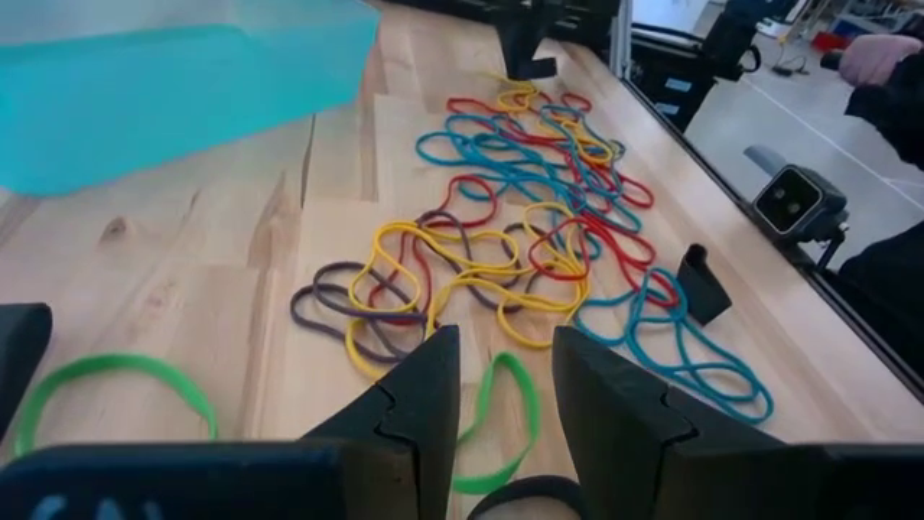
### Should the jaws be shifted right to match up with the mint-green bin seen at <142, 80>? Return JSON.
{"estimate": false}

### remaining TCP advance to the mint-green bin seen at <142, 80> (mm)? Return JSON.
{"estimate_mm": 150}

